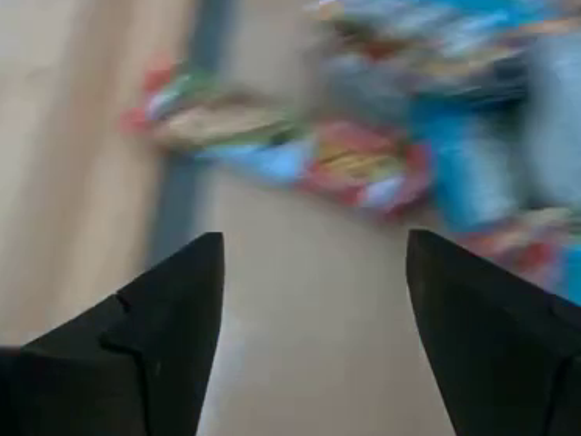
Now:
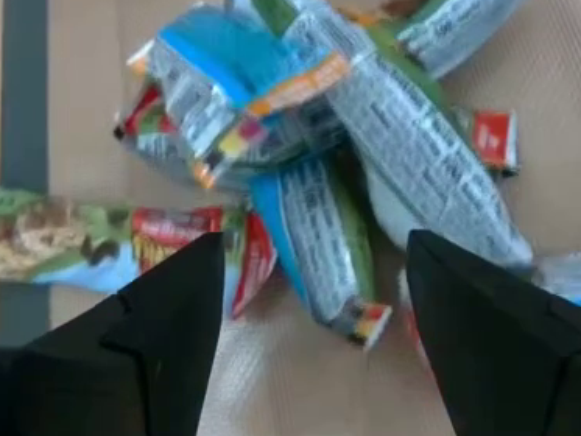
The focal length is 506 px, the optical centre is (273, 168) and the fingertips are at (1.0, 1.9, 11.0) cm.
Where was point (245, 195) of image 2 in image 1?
[421, 123]
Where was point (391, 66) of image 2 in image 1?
[576, 48]
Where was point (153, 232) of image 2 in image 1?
[332, 135]
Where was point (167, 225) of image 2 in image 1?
[347, 132]
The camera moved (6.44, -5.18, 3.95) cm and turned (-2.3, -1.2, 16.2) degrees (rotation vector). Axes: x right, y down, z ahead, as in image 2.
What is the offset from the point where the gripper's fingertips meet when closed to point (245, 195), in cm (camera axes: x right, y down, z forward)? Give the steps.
In image 1: (421, 123)
Lens distortion: small
With the camera's turn undone = (421, 123) rotated by (2.3, 1.2, -16.2) degrees = (412, 61)
Parallax in x = 412 - 245 = 167 px
Pixels from centre = 412 - 273 = 139 px
Depth = (focal length * move right - pixels from centre * move ahead) / parallax = (506 * 6.44 - 139 * 3.95) / 167 = (3258.64 - 549.05) / 167 = 2709.59 / 167 = 16.2 cm
Right of the camera = (x - centre x) * depth / focal length = (245 - 273) * 16.2 / 506 = -0.9 cm
Down from the camera = (y - centre y) * depth / focal length = (195 - 168) * 16.2 / 506 = 0.9 cm
From the fingertips = (right, down, depth) - fingertips = (-0.9, 0.9, 16.2) - (1.0, 1.9, 11.0) = (-1.9, -1.0, 5.2) cm
Between the fingers? no
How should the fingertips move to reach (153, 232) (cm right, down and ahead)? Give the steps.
In image 1: (332, 135)
Lens distortion: small
With the camera's turn undone = (332, 135) rotated by (2.3, 1.2, -16.2) degrees = (328, 98)
Parallax in x = 328 - 153 = 175 px
Pixels from centre = 328 - 273 = 55 px
Depth = (focal length * move right - pixels from centre * move ahead) / parallax = (506 * 6.44 - 55 * 3.95) / 175 = (3258.64 - 217.25) / 175 = 3041.39 / 175 = 17.4 cm
Right of the camera = (x - centre x) * depth / focal length = (153 - 273) * 17.4 / 506 = -4.1 cm
Down from the camera = (y - centre y) * depth / focal length = (232 - 168) * 17.4 / 506 = 2.2 cm
From the fingertips = (right, down, depth) - fingertips = (-4.1, 2.2, 17.4) - (1.0, 1.9, 11.0) = (-5.1, 0.3, 6.4) cm
Between the fingers? no
